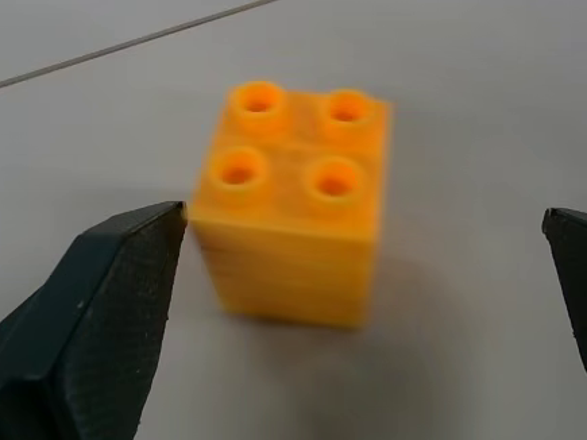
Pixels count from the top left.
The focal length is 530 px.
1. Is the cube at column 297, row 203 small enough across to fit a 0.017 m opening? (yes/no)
No.
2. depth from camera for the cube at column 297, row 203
9.3 cm.
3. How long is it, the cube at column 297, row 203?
4.7 cm.
